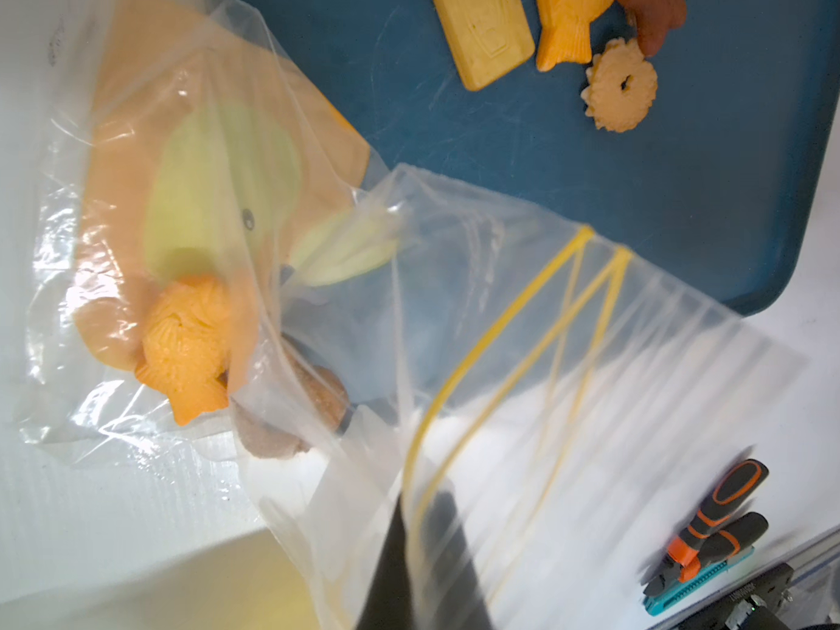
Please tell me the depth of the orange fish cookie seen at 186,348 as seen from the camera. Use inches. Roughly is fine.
6 in.
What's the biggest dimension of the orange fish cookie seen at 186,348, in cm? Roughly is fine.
6 cm.
